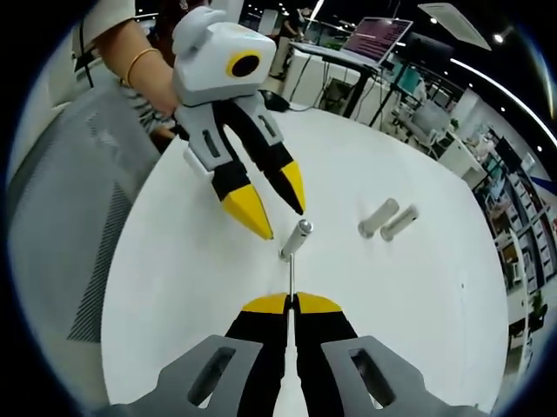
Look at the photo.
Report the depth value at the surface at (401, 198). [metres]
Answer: It's about 0.314 metres away.
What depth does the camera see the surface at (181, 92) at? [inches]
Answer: It's 3.9 inches away.
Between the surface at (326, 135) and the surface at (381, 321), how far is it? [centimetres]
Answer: roughly 35.6 centimetres
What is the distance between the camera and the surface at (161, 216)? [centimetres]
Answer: It's 17.8 centimetres away.
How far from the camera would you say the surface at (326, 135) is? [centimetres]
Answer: Looks like 36.6 centimetres.
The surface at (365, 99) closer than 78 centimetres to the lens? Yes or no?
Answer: No
